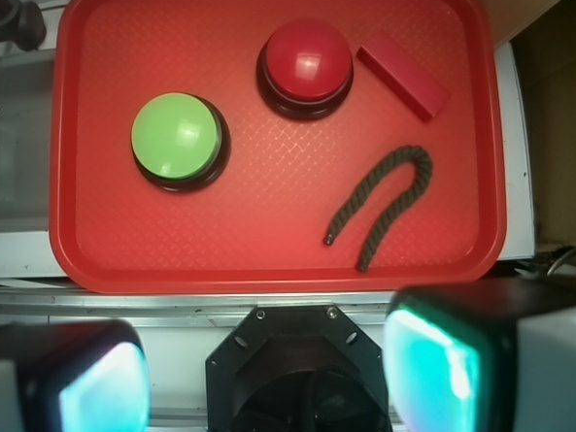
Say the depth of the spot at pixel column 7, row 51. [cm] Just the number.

28.2

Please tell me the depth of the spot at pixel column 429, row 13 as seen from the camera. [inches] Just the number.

12.2

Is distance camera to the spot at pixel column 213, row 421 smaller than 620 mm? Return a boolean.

True

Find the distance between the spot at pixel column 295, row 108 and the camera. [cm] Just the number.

27.6

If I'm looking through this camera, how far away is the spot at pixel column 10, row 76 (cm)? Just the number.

28.2

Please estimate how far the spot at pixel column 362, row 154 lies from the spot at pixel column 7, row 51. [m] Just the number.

0.369

